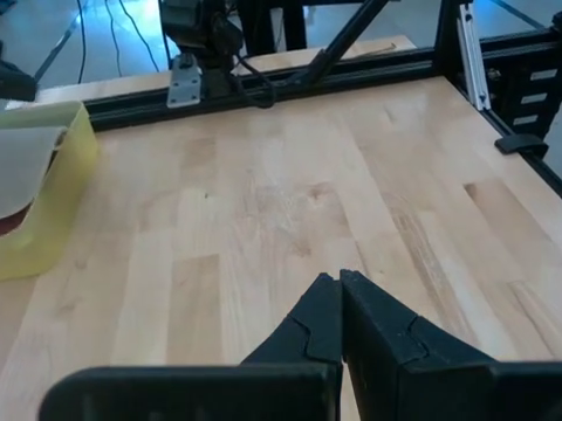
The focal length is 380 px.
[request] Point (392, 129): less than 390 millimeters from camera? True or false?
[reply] false
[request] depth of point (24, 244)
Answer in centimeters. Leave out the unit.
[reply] 36.9
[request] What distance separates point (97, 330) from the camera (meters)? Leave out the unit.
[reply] 0.350
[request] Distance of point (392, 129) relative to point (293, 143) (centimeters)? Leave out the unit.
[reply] 13.8
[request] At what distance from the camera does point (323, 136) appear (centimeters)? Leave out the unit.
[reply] 52.2
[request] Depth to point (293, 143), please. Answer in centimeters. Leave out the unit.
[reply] 51.9
